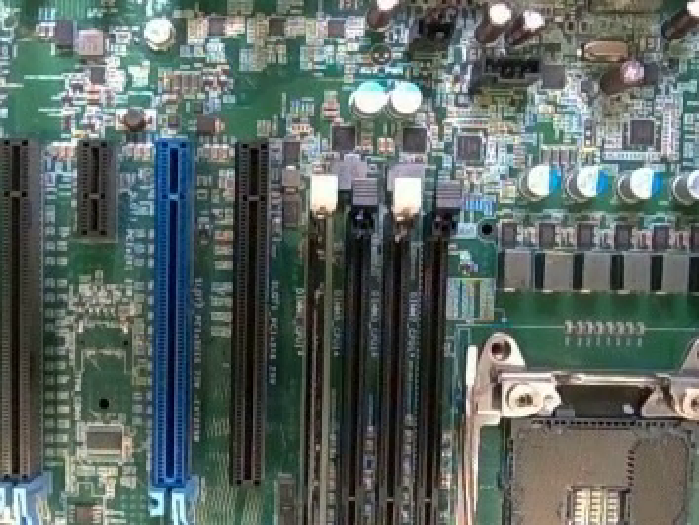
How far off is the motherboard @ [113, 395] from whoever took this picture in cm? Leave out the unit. 20.2
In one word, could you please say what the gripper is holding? Nothing
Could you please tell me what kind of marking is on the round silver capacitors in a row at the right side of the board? A blue patch
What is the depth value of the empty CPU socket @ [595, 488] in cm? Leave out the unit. 21.4
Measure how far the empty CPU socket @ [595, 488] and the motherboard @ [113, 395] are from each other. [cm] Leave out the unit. 13.3
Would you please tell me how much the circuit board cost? I'm sorry, but I can't tell the board's price from this photo.
